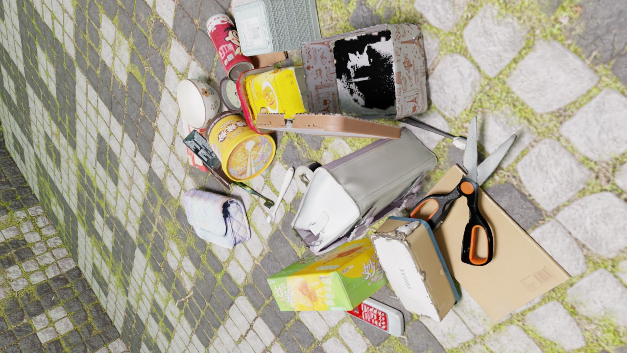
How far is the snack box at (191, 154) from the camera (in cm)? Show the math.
Edge pixels: (182, 116), (207, 171)
Real size across the view: about 15.4 cm
Size in pixels = sqrt((207 - 182)^2 + (171 - 116)^2) = 60 px
Focal length: about 450 px
Depth = focal length * real size / size in pixels = 450 * 15.4 / 60 = 115.5 cm
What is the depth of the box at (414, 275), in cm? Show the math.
Edge pixels: (393, 216), (437, 321)
Real size across the view: about 18.0 cm
Size in pixels = sqrt((437 - 393)^2 + (321 - 216)^2) = 114 px
Depth = focal length * real size / size in pixels = 450 * 18.0 / 114 = 71.1 cm
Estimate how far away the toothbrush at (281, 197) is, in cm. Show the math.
Edge pixels: (293, 167), (269, 223)
Real size across the view: about 13.1 cm
Size in pixels = sqrt((293 - 269)^2 + (223 - 167)^2) = 61 px
Depth = focal length * real size / size in pixels = 450 * 13.1 / 61 = 96.6 cm
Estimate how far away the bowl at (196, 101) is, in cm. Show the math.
Edge pixels: (197, 79), (197, 129)
Real size across the view: about 11.3 cm
Size in pixels = 129 - 79 = 50 px
Depth = focal length * real size / size in pixels = 450 * 11.3 / 50 = 101.7 cm
